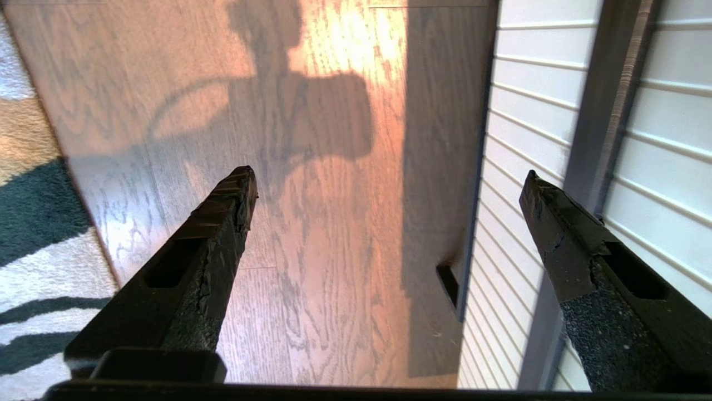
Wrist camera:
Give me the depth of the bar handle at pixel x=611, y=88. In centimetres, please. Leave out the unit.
15.2
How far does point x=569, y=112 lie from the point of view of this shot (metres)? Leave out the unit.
0.194
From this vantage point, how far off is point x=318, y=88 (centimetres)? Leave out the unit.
39.8
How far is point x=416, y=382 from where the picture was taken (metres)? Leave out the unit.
0.606
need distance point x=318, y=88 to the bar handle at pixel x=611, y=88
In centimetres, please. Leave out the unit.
29.9
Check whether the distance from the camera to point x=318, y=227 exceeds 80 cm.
no
